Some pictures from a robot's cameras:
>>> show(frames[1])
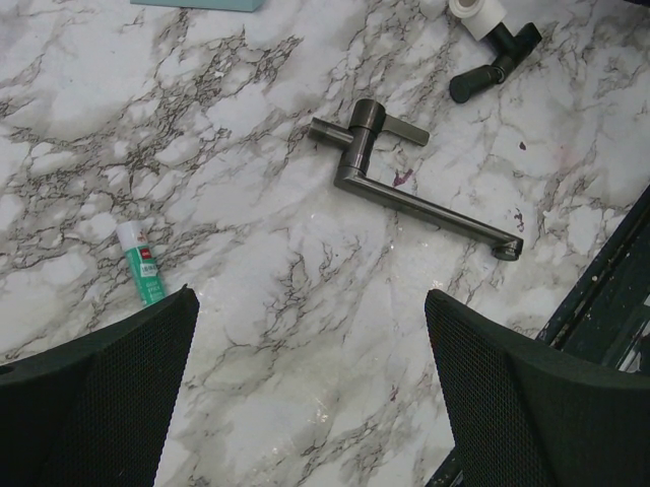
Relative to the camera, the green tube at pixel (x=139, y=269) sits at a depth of thirty-one centimetres.
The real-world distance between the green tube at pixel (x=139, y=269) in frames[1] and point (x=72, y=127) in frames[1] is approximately fourteen centimetres.
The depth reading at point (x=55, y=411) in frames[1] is seven centimetres.
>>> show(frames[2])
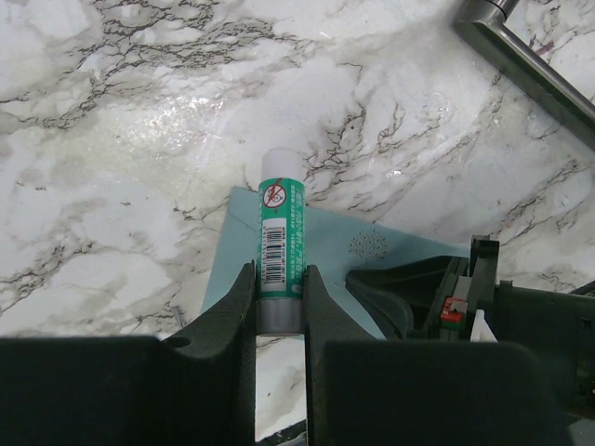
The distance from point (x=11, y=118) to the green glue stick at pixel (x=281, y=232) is twenty-one centimetres.
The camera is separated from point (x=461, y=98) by twenty-six centimetres.
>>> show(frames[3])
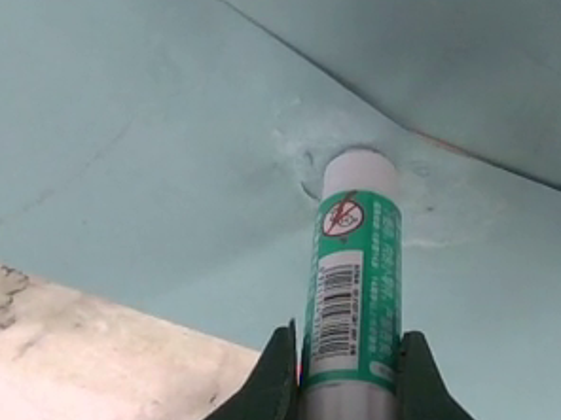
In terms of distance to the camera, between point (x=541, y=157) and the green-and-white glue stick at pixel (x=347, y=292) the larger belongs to point (x=541, y=157).
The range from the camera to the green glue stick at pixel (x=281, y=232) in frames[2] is fourteen centimetres.
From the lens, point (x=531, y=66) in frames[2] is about twenty-three centimetres away.
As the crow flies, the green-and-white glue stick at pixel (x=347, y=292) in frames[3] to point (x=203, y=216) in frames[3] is six centimetres.
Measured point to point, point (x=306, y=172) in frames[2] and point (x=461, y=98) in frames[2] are twelve centimetres apart.
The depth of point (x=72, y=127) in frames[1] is thirty-four centimetres.
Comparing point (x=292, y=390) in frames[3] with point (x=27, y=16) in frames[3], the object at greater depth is point (x=27, y=16) in frames[3].
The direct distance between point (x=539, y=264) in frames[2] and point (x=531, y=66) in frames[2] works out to seventeen centimetres.
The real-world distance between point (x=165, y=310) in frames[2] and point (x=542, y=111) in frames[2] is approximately thirty-two centimetres.
